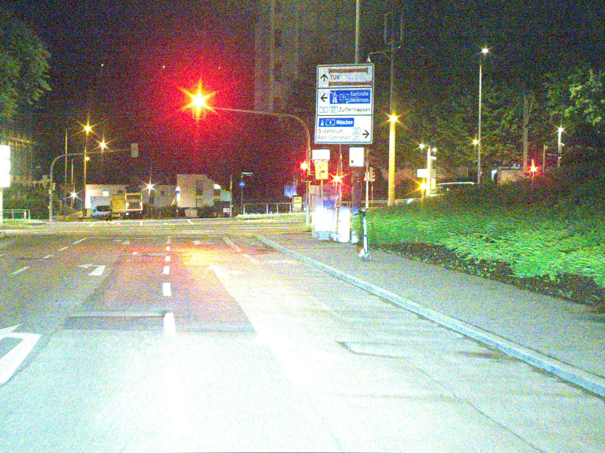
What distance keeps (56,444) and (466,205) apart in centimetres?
2688

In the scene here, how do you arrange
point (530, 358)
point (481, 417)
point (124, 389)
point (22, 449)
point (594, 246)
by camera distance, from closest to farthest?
1. point (22, 449)
2. point (481, 417)
3. point (124, 389)
4. point (530, 358)
5. point (594, 246)

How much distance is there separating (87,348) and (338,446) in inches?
207

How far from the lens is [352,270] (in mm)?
26675

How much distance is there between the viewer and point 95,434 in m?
8.15

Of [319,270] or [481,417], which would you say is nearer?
[481,417]

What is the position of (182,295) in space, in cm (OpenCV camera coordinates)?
(-181, 103, 1950)

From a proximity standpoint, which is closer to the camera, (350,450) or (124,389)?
(350,450)

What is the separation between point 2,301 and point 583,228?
37.0 ft

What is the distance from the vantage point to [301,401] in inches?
385

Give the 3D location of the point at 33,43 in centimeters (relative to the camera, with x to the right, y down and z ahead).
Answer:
(-851, -576, 4087)

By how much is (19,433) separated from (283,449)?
1695mm

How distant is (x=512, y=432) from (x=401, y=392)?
1.72 m

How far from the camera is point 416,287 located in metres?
22.1

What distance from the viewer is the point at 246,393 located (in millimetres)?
10115

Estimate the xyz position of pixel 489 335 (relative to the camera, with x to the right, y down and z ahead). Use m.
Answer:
(2.18, 1.26, 15.15)

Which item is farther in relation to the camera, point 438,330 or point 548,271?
point 548,271

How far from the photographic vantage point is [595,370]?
1189 centimetres

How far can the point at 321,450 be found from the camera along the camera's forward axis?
26.0 feet

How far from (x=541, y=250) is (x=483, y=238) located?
6.05 metres

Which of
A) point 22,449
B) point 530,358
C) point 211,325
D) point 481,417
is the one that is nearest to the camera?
point 22,449

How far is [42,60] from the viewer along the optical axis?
1604 inches

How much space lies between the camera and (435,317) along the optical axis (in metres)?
17.8
